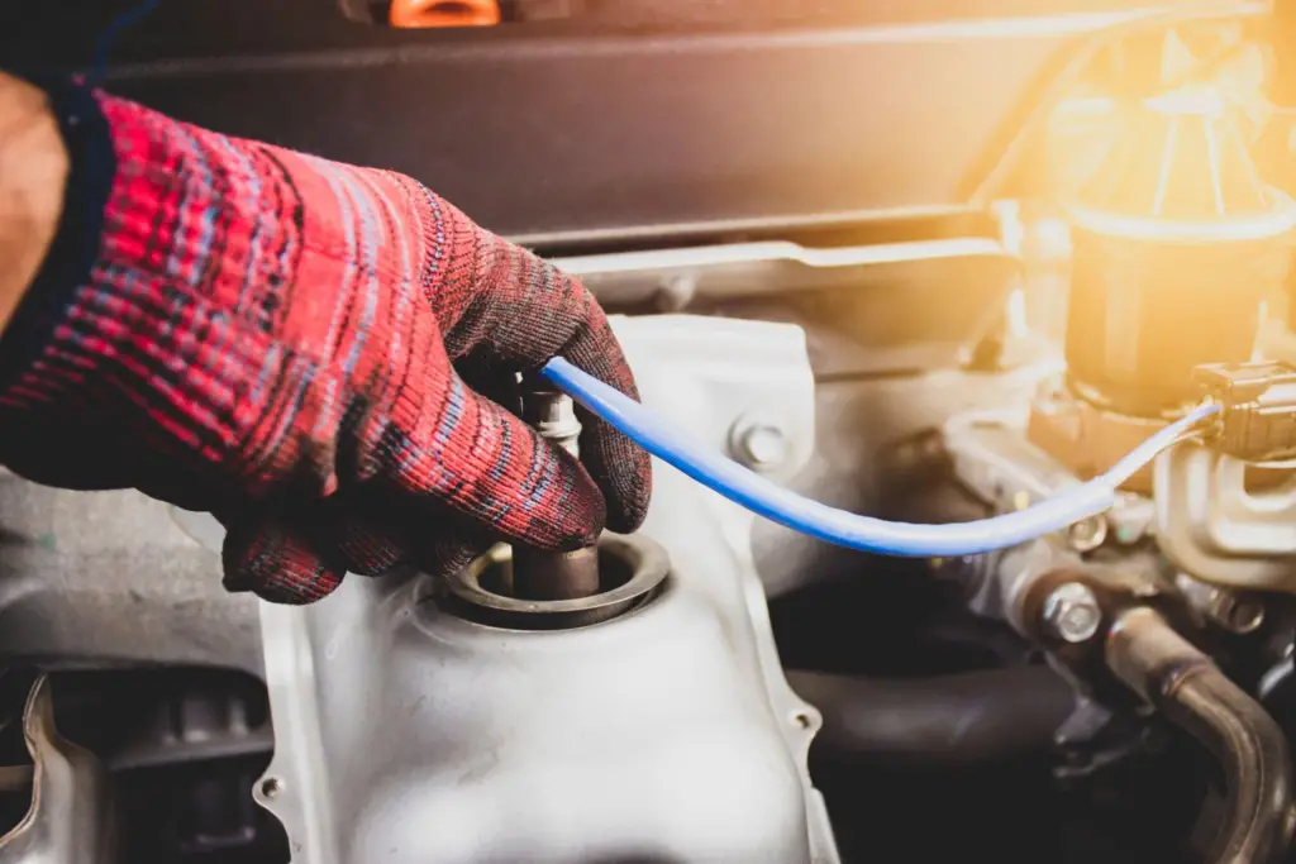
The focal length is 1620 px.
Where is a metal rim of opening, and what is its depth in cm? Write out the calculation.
Position in the image: (561, 611)
Opposite edges: (452, 606), (667, 571)
Span in pixels = sqrt((667 - 452)^2 + (606 - 571)^2) = 218 px
Actual span ≈ 7.2 cm
Distance from the camera = focal length * actual span / span in pixels = 1620 * 7.2 / 218 = 53.5 cm
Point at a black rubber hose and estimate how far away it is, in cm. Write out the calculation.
Position in the image: (935, 715)
Opposite edges: (801, 697), (1073, 707)
Span in pixels = sqrt((1073 - 801)^2 + (707 - 697)^2) = 272 px
Actual span ≈ 11.2 cm
Distance from the camera = focal length * actual span / span in pixels = 1620 * 11.2 / 272 = 66.7 cm
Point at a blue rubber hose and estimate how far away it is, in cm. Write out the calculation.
Position in the image: (853, 524)
Opposite edges: (542, 373), (1113, 502)
Span in pixels = sqrt((1113 - 542)^2 + (502 - 373)^2) = 585 px
Actual span ≈ 17.5 cm
Distance from the camera = focal length * actual span / span in pixels = 1620 * 17.5 / 585 = 48.5 cm
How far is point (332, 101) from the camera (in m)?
0.59
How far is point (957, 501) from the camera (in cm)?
69.8
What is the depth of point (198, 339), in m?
0.40
